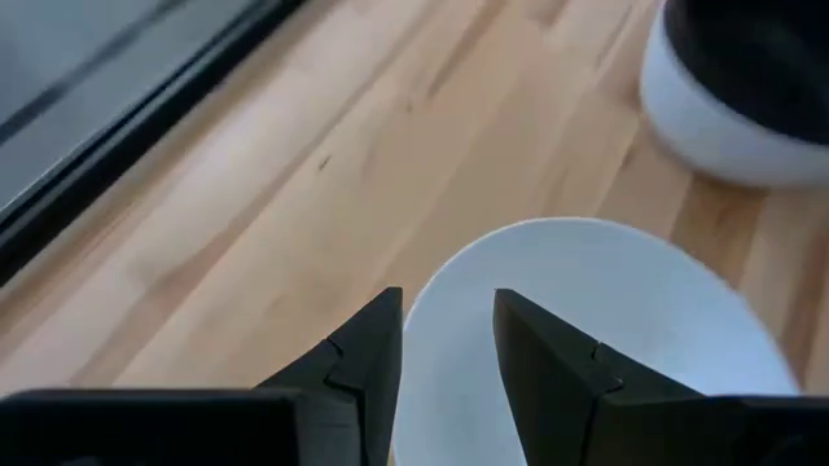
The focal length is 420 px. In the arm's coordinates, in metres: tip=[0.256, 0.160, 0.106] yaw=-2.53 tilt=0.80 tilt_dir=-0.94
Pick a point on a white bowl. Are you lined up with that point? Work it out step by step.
White bowl: at (617, 282)
Going straight down, the gripper lands at: (440, 374)
Offset right in the picture ≈ 0.093 m
Offset up in the picture ≈ 0.044 m
Picture right, in the arm's axes = (cos(yaw), sin(yaw)) = (cos(-2.53), sin(-2.53)) = (-0.819, -0.574)
Picture up, in the arm's axes = (-sin(yaw), cos(yaw)) = (0.574, -0.819)
Move = offset right · picture right + offset up · picture up = 0.093 · (-0.819, -0.574) + 0.044 · (0.574, -0.819) = (-0.051, -0.089) m
Target = tip + move = (0.256, 0.160) + (-0.051, -0.089) = (0.205, 0.071) m
Length of the move = √((-0.051)² + (-0.089)²) = 0.103 m
Lined up (within 0.02 m)? 0.103 ≥ 0.02, so no
